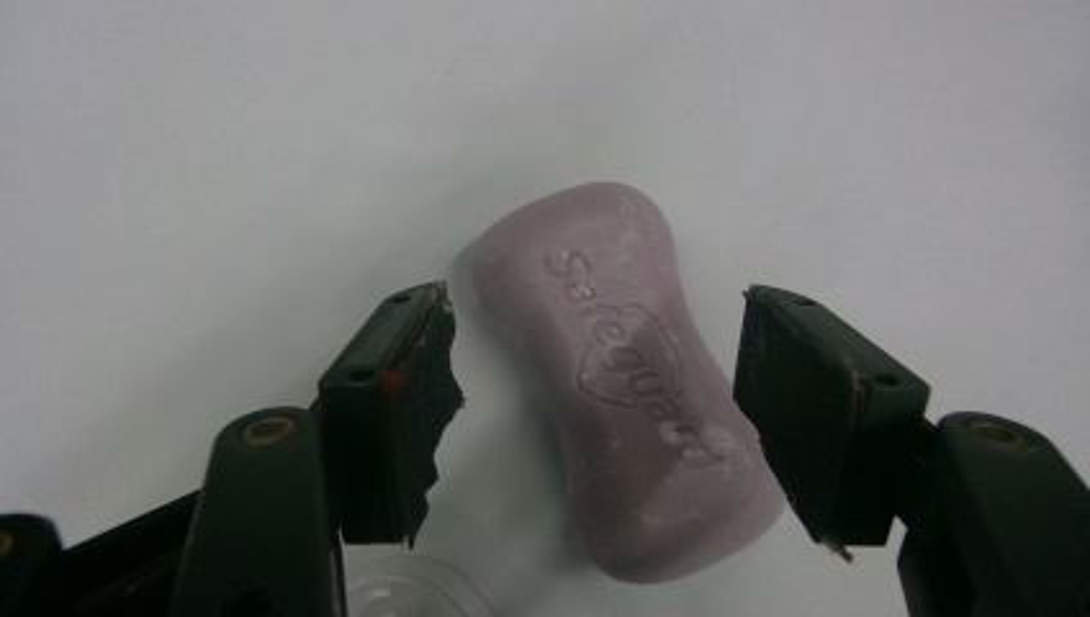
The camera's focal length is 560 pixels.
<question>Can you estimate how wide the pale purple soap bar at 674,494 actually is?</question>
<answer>Roughly 3.7 centimetres</answer>
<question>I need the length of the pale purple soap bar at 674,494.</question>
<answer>Roughly 8.8 centimetres</answer>
